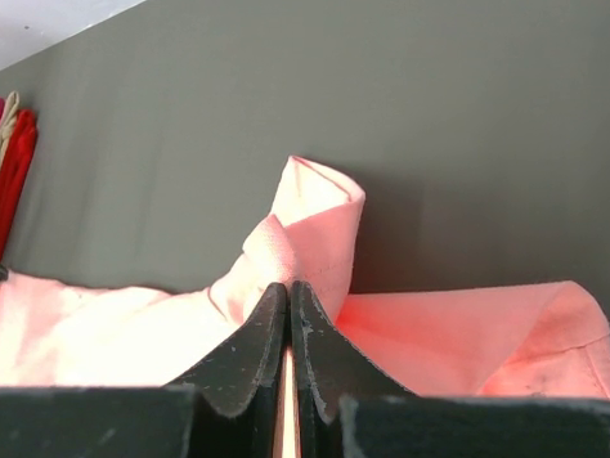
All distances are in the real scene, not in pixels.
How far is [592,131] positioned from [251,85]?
0.22 m

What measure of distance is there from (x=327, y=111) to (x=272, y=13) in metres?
0.10

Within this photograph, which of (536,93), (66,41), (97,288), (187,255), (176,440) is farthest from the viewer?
(66,41)

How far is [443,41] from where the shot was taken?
246 millimetres

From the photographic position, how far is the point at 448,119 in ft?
0.77

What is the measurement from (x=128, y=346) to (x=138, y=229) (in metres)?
0.09

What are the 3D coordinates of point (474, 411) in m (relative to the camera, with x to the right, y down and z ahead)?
(0.011, 0.012, 0.033)

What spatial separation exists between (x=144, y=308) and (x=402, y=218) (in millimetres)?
213

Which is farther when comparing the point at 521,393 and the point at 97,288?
the point at 97,288

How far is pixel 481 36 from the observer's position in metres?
0.23

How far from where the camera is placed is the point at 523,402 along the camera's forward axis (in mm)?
34

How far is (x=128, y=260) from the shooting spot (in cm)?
40.1

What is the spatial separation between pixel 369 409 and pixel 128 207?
41.4 cm

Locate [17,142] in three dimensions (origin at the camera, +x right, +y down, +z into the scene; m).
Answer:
(-0.341, -0.103, 0.590)

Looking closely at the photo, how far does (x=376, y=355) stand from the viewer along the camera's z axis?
8.82 inches

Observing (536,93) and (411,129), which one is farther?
(411,129)

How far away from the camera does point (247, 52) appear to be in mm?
350

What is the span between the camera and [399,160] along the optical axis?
9.81 inches

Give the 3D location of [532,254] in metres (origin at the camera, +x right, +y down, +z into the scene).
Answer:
(0.090, 0.010, 0.199)

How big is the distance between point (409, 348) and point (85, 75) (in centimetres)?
47.6

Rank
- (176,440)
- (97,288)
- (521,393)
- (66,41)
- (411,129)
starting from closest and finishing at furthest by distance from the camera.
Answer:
(176,440)
(521,393)
(411,129)
(97,288)
(66,41)

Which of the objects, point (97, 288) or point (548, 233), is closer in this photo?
point (548, 233)

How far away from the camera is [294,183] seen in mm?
279
